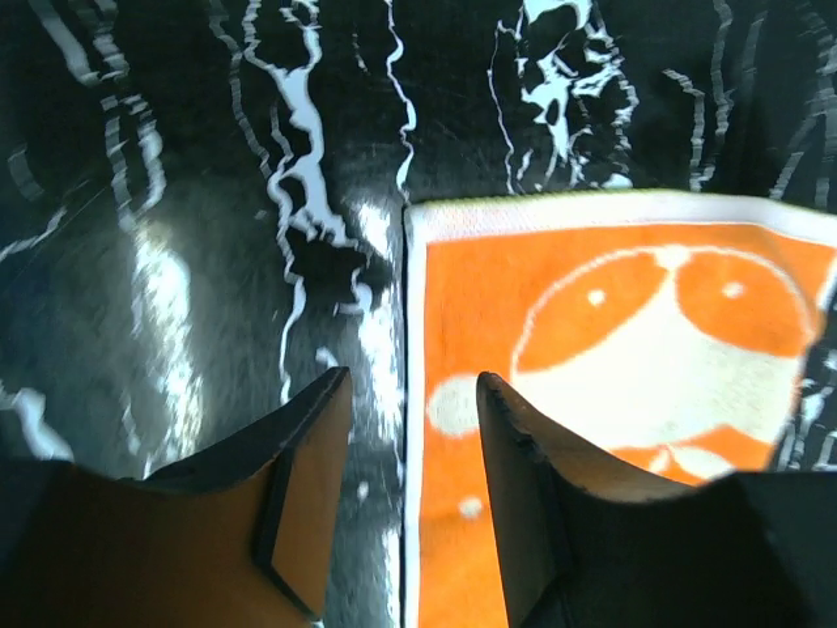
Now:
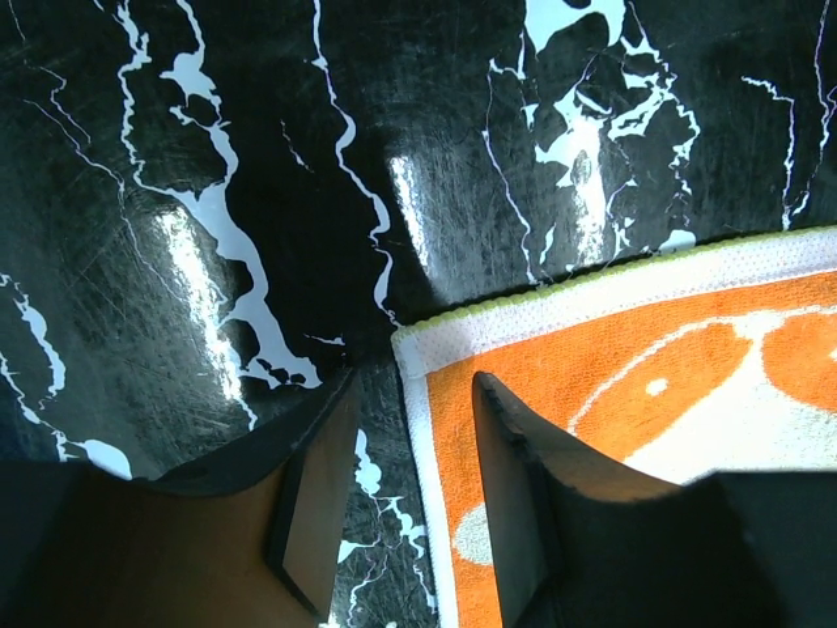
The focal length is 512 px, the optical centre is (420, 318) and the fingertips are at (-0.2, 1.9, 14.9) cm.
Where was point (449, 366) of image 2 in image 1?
[444, 244]
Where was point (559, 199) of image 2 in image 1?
[535, 132]
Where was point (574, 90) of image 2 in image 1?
[552, 54]
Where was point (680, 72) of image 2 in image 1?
[626, 56]
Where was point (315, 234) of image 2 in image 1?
[363, 121]
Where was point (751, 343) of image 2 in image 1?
[667, 272]
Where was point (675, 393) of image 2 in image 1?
[610, 306]
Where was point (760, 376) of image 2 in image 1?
[673, 303]
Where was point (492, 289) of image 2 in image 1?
[481, 190]
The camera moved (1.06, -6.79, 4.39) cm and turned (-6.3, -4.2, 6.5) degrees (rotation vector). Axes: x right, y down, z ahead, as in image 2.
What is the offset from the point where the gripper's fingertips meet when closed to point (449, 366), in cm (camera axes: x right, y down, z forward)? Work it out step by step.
Match in image 1: (444, 244)
Lens distortion: small
Corrected for the turn = (444, 244) rotated by (6.3, 4.2, -6.5) degrees = (471, 180)
Parallax in y = 180 - 366 = -186 px
Pixels from centre = 180 - 318 = -138 px
Depth = (focal length * move down - pixels from centre * move ahead) / parallax = (512 * (-6.79) - (-138) * 4.39) / (-186) = (-3476.48 - (-605.82)) / (-186) = -2870.66 / (-186) = 15.4 cm
Right of the camera = (x - centre x) * depth / focal length = (449 - 420) * 15.4 / 512 = 0.9 cm
Down from the camera = (y - centre y) * depth / focal length = (366 - 318) * 15.4 / 512 = 1.4 cm
From the fingertips = (right, down, depth) - fingertips = (0.9, 1.4, 15.4) - (-0.2, 1.9, 14.9) = (1.1, -0.5, 0.5) cm
Would closing now pinch that exact spot? maybe
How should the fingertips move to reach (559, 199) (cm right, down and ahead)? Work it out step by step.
Match in image 1: (535, 132)
Lens distortion: small
Corrected for the turn = (535, 132) rotated by (6.3, 4.2, -6.5) degrees = (555, 46)
Parallax in y = 46 - 199 = -153 px
Pixels from centre = 46 - 318 = -272 px
Depth = (focal length * move down - pixels from centre * move ahead) / parallax = (512 * (-6.79) - (-272) * 4.39) / (-153) = (-3476.48 - (-1194.08)) / (-153) = -2282.4 / (-153) = 14.9 cm
Right of the camera = (x - centre x) * depth / focal length = (559 - 420) * 14.9 / 512 = 4.0 cm
Down from the camera = (y - centre y) * depth / focal length = (199 - 318) * 14.9 / 512 = -3.5 cm
From the fingertips = (right, down, depth) - fingertips = (4.0, -3.5, 14.9) - (-0.2, 1.9, 14.9) = (4.2, -5.4, 0.0) cm
Would closing now pinch that exact spot? no
